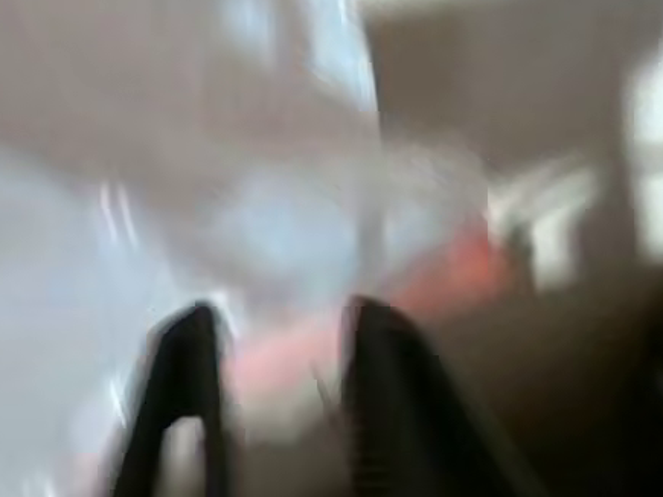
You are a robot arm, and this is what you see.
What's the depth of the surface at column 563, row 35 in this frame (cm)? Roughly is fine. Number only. 41
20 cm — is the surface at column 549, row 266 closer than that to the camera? no
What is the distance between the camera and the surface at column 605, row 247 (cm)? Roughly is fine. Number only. 47
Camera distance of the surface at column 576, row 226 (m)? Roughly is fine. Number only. 0.47
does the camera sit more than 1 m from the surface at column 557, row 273 no
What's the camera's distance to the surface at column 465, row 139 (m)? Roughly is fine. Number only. 0.44
